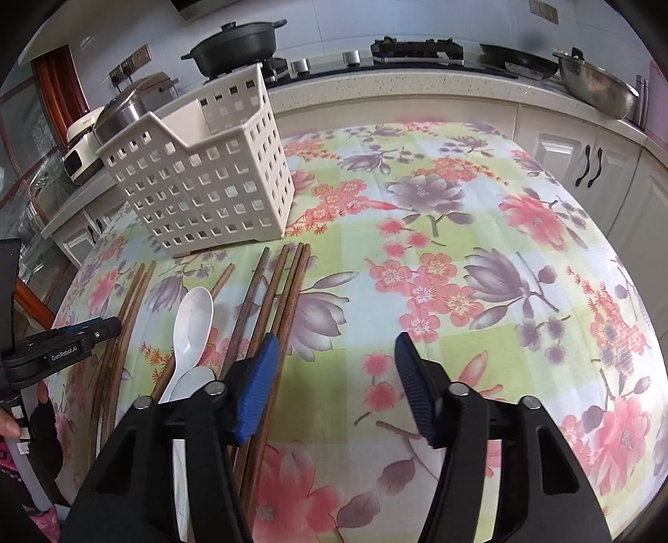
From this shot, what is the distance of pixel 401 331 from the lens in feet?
0.50

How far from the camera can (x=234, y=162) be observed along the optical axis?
164mm

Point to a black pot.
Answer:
[237,40]

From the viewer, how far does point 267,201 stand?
7.57 inches

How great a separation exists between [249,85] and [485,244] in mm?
246

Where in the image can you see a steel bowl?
[592, 84]

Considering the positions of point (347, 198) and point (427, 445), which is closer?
point (427, 445)

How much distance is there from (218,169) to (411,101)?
350mm

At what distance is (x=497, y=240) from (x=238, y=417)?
21.5 centimetres

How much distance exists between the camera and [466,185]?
0.24 m

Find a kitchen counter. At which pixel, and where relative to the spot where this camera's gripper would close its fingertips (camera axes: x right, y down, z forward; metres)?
[417, 87], offset (0.129, -0.336, 0.185)

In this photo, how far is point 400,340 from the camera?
4.50 inches

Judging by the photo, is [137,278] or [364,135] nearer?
[137,278]

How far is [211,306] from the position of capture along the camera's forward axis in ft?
0.53

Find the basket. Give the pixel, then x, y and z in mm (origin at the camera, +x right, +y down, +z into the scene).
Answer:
(200, 179), at (-106, -76, 172)

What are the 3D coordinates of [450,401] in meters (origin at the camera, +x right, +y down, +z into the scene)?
(0.038, 0.041, 0.071)

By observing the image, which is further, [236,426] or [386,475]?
[386,475]

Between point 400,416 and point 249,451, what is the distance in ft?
0.29

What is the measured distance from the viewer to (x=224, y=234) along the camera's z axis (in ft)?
0.72

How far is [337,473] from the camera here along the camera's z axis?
0.11 m

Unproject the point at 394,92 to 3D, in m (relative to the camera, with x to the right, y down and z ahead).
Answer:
(0.094, -0.291, 0.326)
